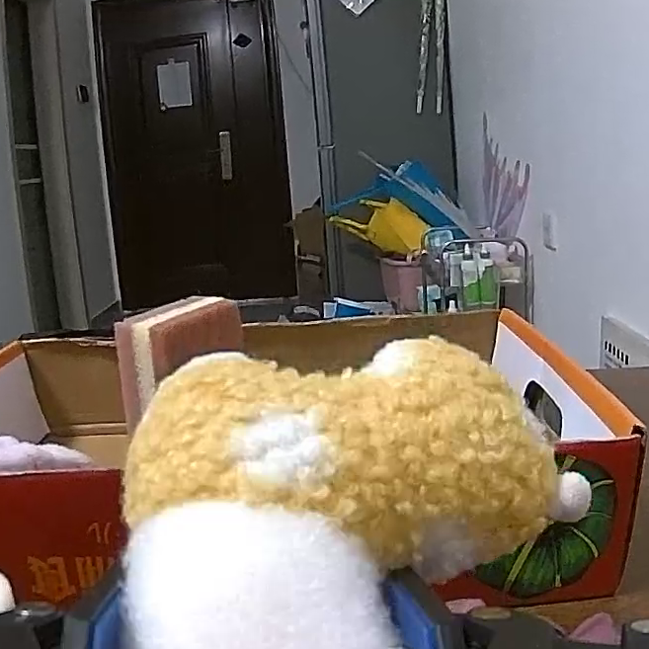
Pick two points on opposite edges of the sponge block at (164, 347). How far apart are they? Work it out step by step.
Physical span ≈ 7.3 cm
Opposite edges: (120, 380), (228, 300)
Span in the image = sqrt((228 - 120)^2 + (380 - 300)^2) = 134 px
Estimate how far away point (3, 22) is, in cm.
313.0
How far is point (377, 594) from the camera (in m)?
0.12
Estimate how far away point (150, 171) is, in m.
4.77
